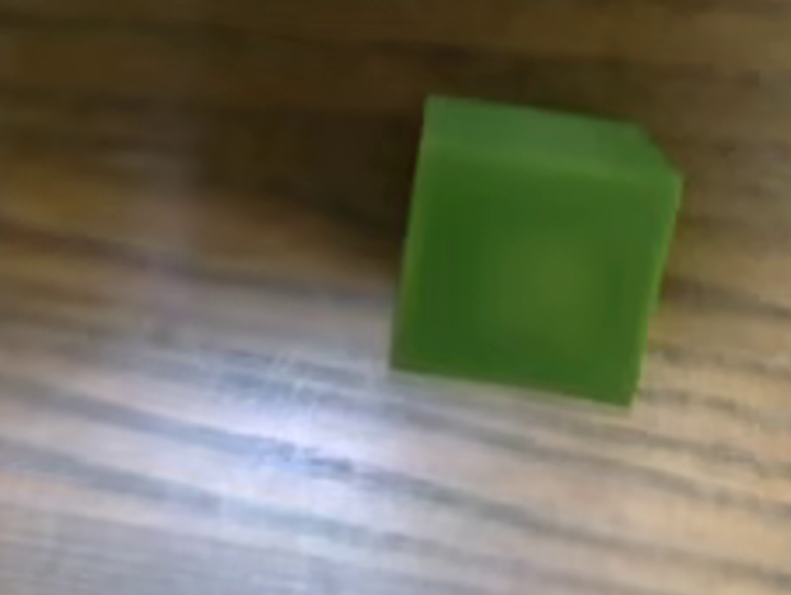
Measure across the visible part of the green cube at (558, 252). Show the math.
Actual size: about 2.6 cm
Opposite edges: (407, 228), (663, 270)
Size in pixels = sqrt((663 - 407)^2 + (270 - 228)^2) = 259 px
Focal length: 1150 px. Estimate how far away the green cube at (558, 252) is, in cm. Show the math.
Distance from the camera = focal length * actual size / size in pixels = 1150 * 2.6 / 259 = 11.5 cm
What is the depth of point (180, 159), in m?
0.14
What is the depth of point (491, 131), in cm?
12.5
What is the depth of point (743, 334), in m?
0.14
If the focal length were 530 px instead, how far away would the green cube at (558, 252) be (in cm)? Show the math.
Distance from the camera = focal length * actual size / size in pixels = 530 * 2.6 / 259 = 5.3 cm
